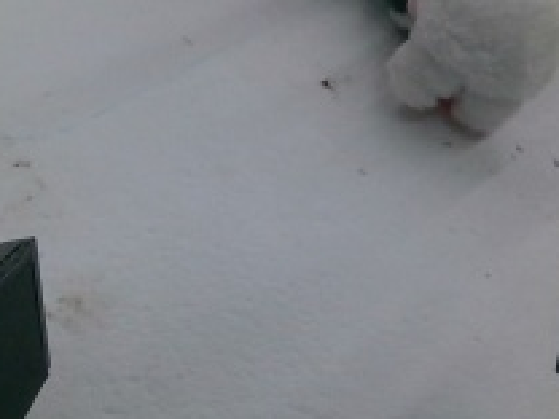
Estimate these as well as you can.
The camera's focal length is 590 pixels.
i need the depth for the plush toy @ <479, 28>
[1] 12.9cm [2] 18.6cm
2
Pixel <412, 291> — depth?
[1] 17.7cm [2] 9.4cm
1
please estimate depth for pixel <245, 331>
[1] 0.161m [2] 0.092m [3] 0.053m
1
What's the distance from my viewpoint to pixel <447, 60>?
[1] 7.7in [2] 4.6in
1
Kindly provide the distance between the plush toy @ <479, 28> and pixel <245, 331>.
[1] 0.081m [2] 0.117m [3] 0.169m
2
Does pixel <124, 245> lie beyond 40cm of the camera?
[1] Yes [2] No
2
